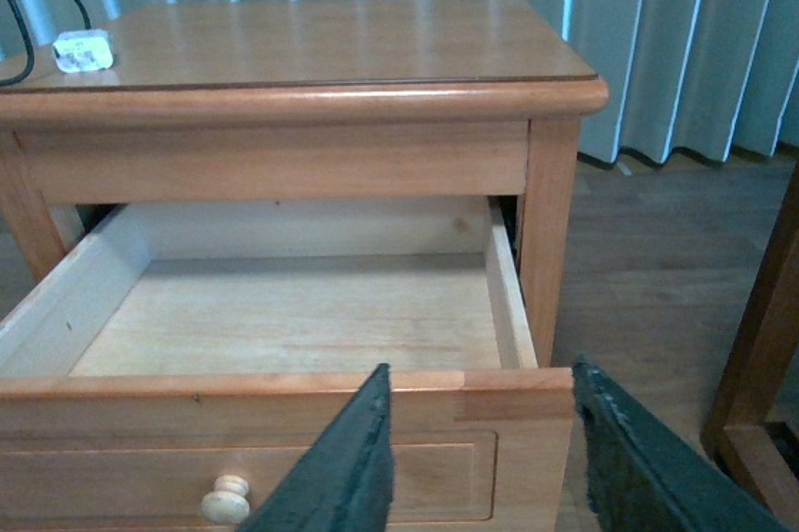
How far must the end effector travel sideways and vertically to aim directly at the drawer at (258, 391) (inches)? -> 4 inches to the left and 5 inches down
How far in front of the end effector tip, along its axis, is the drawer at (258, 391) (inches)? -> 5 inches
